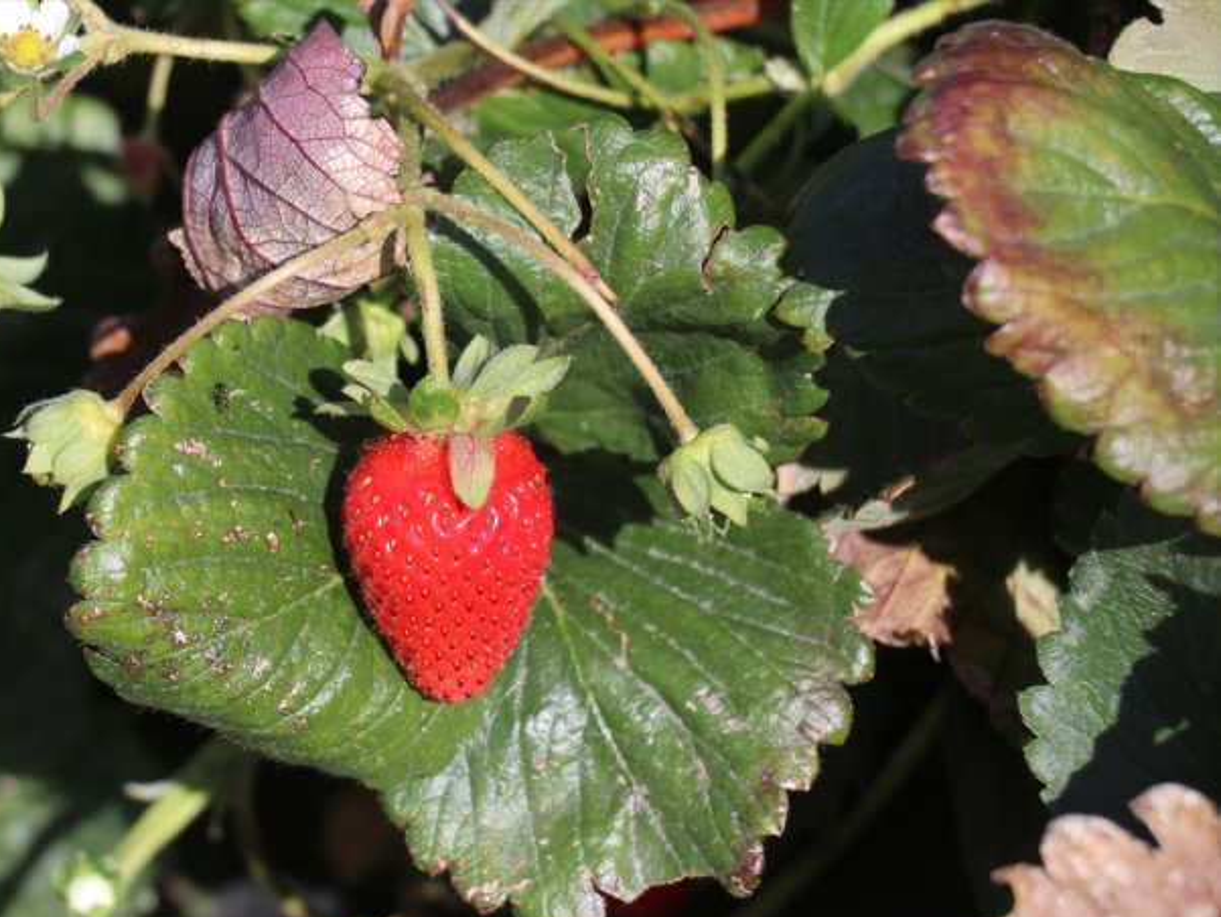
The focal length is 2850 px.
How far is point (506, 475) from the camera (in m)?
0.368
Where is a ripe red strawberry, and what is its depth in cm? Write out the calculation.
Position in the image: (447, 556)
Edges: (433, 435), (463, 698)
Size in the image = sqrt((463 - 433)**2 + (698 - 435)**2) = 265 px
Physical size ~ 3.4 cm
Depth = focal length * physical size / size in the image = 2850 * 3.4 / 265 = 36.6 cm
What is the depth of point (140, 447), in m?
0.367
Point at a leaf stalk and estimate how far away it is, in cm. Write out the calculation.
Position in the image: (256, 293)
Edges: (116, 398), (400, 207)
Size in the image = sqrt((400 - 116)**2 + (398 - 207)**2) = 342 px
Physical size ~ 4.4 cm
Depth = focal length * physical size / size in the image = 2850 * 4.4 / 342 = 36.7 cm
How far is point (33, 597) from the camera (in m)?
0.493
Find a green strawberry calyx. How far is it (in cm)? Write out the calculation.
Position in the image: (459, 404)
Edges: (323, 410), (546, 400)
Size in the image = sqrt((546 - 323)**2 + (410 - 400)**2) = 223 px
Physical size ~ 2.8 cm
Depth = focal length * physical size / size in the image = 2850 * 2.8 / 223 = 35.8 cm
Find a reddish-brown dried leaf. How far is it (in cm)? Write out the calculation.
Position in the image: (293, 181)
Edges: (242, 315), (347, 49)
Size in the image = sqrt((347 - 242)**2 + (315 - 49)**2) = 286 px
Physical size ~ 3.8 cm
Depth = focal length * physical size / size in the image = 2850 * 3.8 / 286 = 37.9 cm
